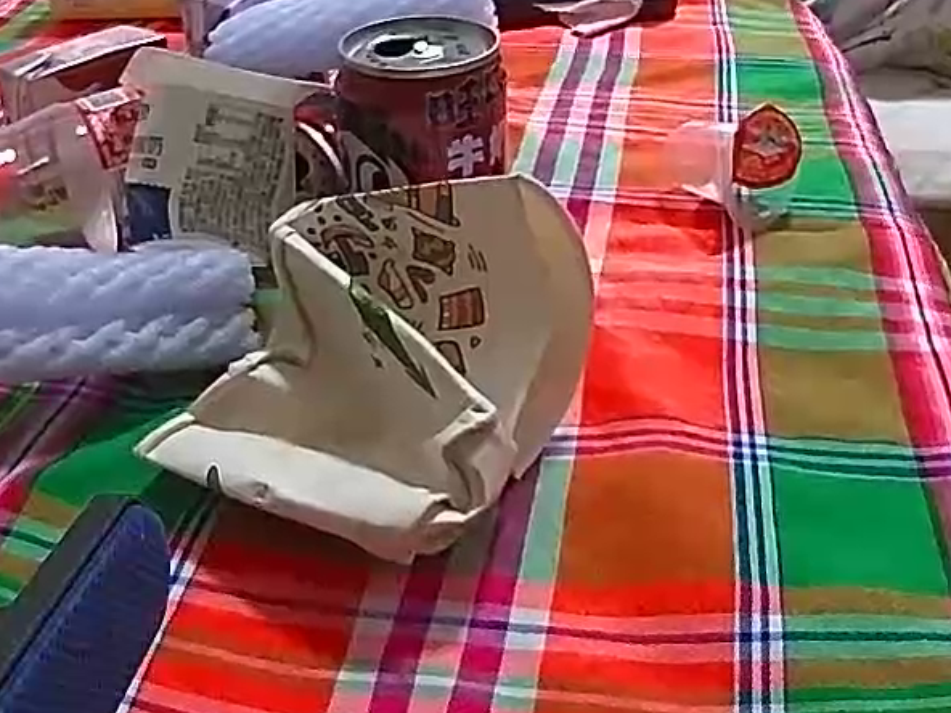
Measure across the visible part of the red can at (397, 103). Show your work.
Actual size ~ 5.1 cm
Edges: (333, 111), (505, 92)
Size in pixels = sqrt((505 - 333)**2 + (111 - 92)**2) = 173 px
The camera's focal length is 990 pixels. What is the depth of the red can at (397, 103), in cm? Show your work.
Depth = focal length * actual size / size in pixels = 990 * 5.1 / 173 = 29.2 cm
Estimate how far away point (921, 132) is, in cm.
72.7
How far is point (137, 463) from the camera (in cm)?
24.6
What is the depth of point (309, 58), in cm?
35.6
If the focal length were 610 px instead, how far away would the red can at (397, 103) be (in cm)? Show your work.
Depth = focal length * actual size / size in pixels = 610 * 5.1 / 173 = 18.0 cm
